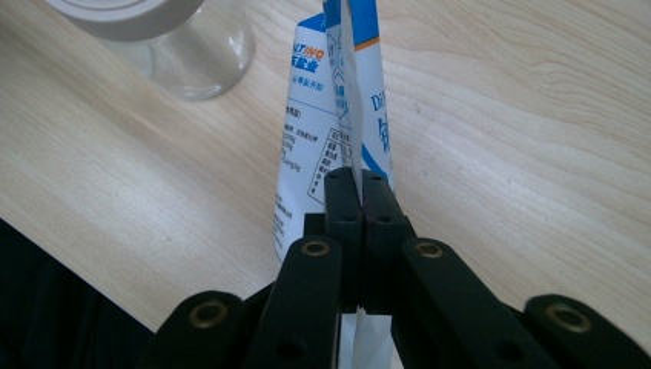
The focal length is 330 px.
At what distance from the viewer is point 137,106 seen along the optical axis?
22.4 cm

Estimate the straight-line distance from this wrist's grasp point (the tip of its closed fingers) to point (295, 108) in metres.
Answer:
0.042

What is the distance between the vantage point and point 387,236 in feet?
0.258

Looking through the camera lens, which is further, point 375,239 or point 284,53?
point 284,53

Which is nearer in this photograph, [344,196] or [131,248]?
[344,196]

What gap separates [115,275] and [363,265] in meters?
0.197

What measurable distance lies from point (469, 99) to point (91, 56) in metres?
0.259

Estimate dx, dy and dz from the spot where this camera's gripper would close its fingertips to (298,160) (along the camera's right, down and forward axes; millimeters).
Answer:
(-19, -16, 18)

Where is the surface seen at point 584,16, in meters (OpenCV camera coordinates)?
(0.177, -0.115, 0.226)

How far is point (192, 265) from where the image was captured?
8.36 inches

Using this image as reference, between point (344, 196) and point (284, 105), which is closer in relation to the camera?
point (344, 196)

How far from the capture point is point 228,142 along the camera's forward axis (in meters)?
0.220

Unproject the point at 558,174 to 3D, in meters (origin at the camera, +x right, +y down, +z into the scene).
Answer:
(0.152, -0.006, 0.215)

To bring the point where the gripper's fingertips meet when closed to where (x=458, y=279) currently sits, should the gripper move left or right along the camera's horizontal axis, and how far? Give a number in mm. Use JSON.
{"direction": "right", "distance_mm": 16}

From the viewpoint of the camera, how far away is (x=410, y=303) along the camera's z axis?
0.067 meters

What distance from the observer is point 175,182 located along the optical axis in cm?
21.8

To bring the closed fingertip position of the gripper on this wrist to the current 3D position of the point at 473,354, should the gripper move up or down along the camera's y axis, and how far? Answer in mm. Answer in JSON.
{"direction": "down", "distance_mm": 17}

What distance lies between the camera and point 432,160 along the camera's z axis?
8.56 inches

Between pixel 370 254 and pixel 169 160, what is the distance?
183 millimetres

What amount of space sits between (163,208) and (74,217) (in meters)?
0.059

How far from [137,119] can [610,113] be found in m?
0.315

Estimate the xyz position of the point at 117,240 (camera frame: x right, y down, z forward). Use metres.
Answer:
(-0.134, 0.036, 0.215)

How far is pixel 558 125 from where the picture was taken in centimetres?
21.9

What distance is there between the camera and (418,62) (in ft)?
0.737
